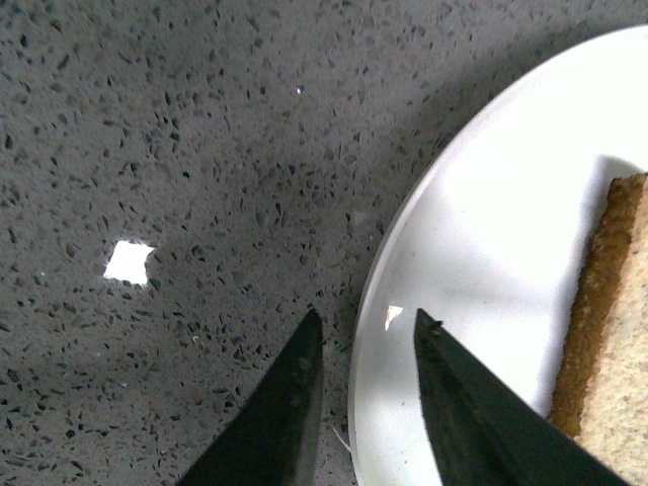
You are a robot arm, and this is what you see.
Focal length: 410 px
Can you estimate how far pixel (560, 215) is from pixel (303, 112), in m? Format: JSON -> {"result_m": 0.084}
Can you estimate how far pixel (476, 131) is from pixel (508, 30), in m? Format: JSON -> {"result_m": 0.034}
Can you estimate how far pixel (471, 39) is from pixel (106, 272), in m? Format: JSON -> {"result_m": 0.111}
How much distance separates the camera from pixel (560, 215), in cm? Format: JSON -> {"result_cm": 12.3}
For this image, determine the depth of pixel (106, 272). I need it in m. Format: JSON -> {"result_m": 0.092}
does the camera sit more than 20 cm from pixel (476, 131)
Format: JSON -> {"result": false}
